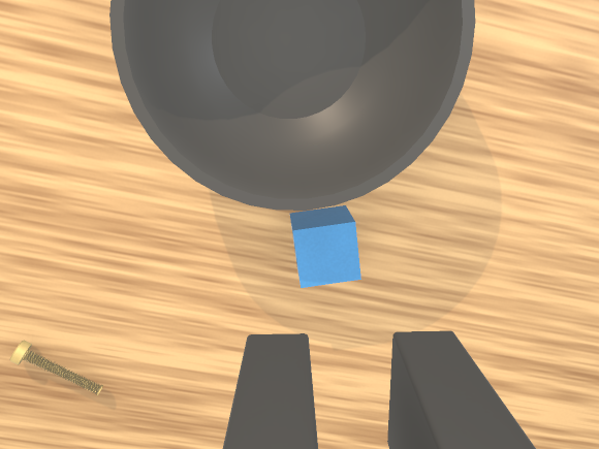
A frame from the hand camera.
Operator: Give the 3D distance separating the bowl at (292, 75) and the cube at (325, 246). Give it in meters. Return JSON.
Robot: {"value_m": 0.050}
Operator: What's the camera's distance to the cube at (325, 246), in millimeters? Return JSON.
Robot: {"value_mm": 150}
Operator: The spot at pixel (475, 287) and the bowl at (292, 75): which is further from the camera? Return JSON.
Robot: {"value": "spot at pixel (475, 287)"}
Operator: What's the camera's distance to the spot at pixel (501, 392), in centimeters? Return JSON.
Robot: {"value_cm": 19.1}
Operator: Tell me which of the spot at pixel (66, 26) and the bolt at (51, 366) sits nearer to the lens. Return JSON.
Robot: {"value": "spot at pixel (66, 26)"}
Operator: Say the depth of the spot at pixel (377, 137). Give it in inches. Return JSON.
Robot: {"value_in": 5.6}
